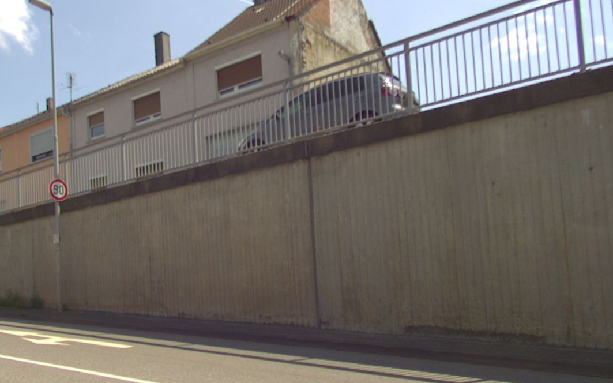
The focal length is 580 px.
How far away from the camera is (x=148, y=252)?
43.0ft

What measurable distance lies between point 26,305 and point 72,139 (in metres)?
13.1

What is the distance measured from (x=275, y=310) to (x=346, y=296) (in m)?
1.54

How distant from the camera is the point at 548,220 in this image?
890cm

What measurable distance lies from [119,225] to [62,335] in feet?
12.0

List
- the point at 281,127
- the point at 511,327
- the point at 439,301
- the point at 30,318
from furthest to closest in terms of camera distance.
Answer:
the point at 30,318 > the point at 281,127 > the point at 439,301 > the point at 511,327

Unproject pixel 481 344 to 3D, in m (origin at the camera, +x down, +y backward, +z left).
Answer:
(2.18, -8.75, -2.49)

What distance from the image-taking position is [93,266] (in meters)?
14.1

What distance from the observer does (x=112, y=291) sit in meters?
13.6

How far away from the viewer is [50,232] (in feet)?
50.0

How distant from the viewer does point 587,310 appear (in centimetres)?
852

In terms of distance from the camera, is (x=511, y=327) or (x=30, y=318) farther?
(x=30, y=318)

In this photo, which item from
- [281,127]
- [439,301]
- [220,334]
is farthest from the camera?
[281,127]

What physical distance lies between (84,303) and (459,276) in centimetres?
954

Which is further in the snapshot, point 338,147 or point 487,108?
point 338,147

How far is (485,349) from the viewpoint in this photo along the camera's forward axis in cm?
831

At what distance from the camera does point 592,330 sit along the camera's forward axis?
27.7 feet

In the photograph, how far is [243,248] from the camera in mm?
11644

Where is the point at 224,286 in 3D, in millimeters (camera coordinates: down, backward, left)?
(1925, -11821, 1721)

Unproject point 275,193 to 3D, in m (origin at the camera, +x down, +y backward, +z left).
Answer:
(0.04, -11.36, 0.62)

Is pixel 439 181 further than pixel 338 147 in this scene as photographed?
No

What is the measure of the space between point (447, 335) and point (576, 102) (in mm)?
3720

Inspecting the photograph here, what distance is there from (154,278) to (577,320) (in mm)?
8407
